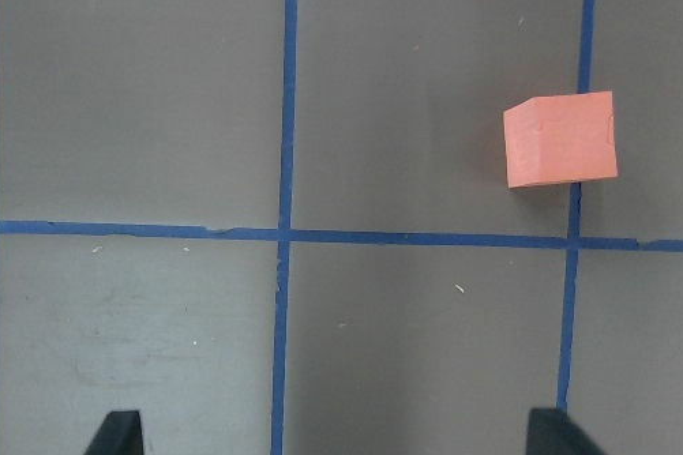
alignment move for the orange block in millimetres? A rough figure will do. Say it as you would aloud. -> right one hundred seventy-five millimetres and up seventy-one millimetres
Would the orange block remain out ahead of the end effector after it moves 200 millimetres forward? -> yes
